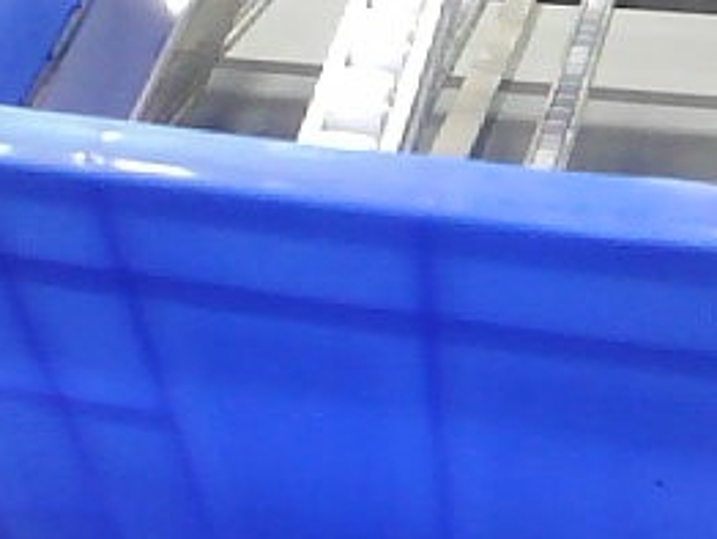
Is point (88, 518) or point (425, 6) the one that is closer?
point (88, 518)

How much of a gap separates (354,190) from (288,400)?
0.07 meters

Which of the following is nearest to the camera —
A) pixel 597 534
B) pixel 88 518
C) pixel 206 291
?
pixel 206 291

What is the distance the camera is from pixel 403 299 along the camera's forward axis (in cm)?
26.0

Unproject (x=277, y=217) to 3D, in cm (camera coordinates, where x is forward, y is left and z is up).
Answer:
(25.1, 1.5, 1.0)

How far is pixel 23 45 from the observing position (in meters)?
0.50

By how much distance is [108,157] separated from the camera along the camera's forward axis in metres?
0.26

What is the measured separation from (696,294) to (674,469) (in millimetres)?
54

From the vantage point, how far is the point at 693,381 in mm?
258

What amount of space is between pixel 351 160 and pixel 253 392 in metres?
0.07

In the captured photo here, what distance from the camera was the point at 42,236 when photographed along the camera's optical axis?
273 mm

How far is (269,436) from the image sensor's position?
30.7cm

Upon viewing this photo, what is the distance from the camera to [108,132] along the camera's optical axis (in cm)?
26.1

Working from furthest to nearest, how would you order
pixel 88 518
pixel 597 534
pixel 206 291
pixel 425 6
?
pixel 425 6 → pixel 88 518 → pixel 597 534 → pixel 206 291

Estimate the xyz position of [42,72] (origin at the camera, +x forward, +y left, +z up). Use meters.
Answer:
(0.506, 0.118, 0.074)

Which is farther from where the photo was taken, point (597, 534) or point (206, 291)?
point (597, 534)

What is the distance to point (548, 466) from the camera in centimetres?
29.0

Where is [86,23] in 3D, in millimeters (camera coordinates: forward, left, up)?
(526, 106, 95)

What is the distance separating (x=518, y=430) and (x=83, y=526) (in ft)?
0.46

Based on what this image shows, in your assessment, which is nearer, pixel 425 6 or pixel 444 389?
pixel 444 389

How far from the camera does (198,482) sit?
13.00 inches

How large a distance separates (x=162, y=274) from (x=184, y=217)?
0.02 metres
